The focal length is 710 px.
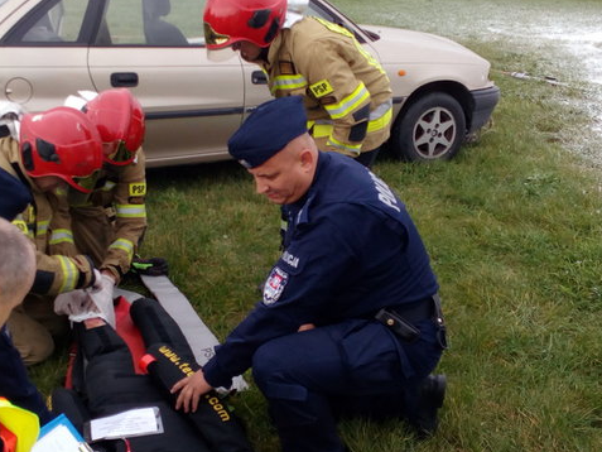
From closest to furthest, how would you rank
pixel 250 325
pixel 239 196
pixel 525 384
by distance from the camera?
pixel 250 325
pixel 525 384
pixel 239 196

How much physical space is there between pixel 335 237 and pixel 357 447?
35.6 inches

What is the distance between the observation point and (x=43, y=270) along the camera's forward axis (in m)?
3.15

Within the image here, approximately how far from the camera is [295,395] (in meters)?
2.41

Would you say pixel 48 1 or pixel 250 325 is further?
pixel 48 1

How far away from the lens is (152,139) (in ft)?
16.0

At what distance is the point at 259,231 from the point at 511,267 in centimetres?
156

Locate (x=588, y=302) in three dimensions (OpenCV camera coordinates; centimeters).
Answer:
(152, 40, 389)

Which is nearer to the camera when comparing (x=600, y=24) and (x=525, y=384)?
(x=525, y=384)

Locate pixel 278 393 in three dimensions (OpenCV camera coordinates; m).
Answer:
(-0.08, 0.57, 2.43)

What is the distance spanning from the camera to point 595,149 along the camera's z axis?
21.0 feet

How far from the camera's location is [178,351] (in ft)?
10.0

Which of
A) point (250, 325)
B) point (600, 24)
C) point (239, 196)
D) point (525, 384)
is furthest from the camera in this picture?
point (600, 24)

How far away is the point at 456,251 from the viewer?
4.42 metres

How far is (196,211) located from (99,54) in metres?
1.22

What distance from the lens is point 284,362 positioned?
2439mm

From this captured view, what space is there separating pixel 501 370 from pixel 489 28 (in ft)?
36.7

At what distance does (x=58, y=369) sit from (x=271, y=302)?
4.39 feet

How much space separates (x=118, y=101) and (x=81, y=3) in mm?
1445

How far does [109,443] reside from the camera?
2.51 m

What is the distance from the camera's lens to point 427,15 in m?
14.7

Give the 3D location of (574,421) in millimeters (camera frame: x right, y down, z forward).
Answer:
(1108, 792, 2987)

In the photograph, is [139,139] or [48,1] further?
[48,1]
